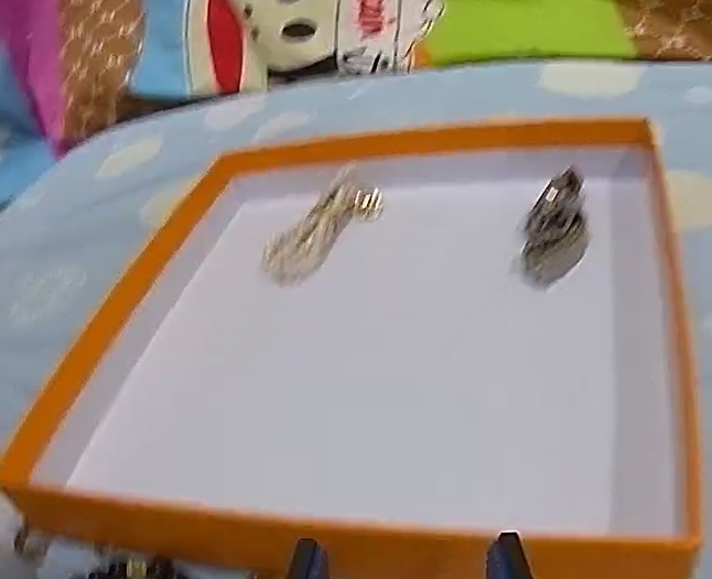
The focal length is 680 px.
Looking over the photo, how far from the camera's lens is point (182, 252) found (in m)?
0.307

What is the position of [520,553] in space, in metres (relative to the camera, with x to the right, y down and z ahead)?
(0.026, 0.041, 0.099)

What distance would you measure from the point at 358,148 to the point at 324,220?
0.141 ft

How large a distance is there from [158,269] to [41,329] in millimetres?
87

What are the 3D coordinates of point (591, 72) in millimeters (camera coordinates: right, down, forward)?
(142, -139, 392)

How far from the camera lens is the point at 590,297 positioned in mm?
236

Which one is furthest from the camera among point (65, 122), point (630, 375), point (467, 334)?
point (65, 122)

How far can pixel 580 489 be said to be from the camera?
0.578 ft

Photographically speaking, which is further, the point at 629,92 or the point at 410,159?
the point at 629,92

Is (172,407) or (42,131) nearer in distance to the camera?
(172,407)

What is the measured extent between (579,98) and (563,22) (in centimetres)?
14.7

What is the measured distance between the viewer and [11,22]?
62.8 cm

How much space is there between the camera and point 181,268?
30.3cm

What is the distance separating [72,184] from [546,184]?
33.7cm

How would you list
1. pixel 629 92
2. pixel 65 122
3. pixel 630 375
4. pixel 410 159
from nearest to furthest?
pixel 630 375 < pixel 410 159 < pixel 629 92 < pixel 65 122

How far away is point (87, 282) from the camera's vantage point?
1.135 ft

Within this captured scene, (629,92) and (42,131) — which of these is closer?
(629,92)

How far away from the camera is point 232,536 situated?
6.88 inches

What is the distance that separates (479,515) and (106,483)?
135 millimetres

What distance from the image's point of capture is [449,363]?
22.8 cm

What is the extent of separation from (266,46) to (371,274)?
0.325 m

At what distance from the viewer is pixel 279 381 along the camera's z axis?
24.3 cm

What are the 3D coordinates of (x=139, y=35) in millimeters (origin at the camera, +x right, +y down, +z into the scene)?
(-201, -239, 583)
